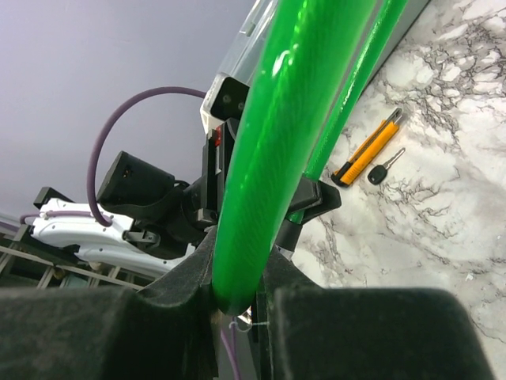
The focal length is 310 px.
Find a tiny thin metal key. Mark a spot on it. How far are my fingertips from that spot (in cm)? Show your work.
Where the fingertips would meet: at (243, 233), depth ≈ 14.9 cm
Tiny thin metal key: at (376, 176), depth ≈ 43.6 cm
Ahead = object depth - fingertip depth = 43.6 - 14.9 = 28.7 cm
Right of the fingertips ≈ 17.7 cm
Down from the fingertips ≈ -4.2 cm
Straight-line distance = √(ahead² + right² + down²) = √(28.7² + 17.7² + (-4.2)²) = 34.0 cm
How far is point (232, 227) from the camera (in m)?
0.074
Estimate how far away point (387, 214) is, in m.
0.401
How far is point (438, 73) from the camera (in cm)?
41.9
